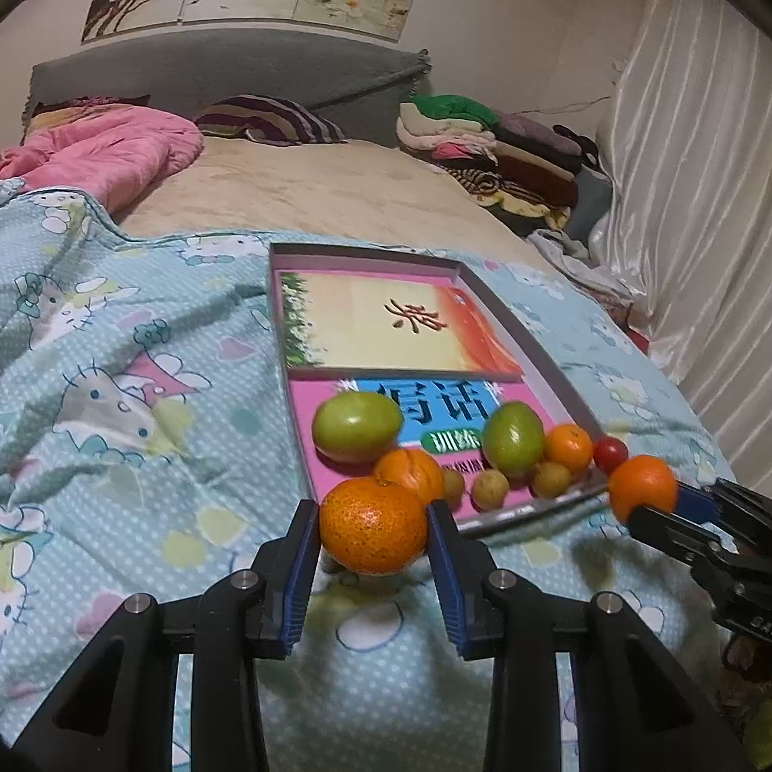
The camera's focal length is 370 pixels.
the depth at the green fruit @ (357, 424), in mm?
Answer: 191
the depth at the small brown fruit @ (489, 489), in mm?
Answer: 200
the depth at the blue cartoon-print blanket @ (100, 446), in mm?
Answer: 165
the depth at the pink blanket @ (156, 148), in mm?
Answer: 497
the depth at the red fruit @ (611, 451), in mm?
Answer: 216
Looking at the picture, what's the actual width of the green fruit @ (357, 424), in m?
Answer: 0.048
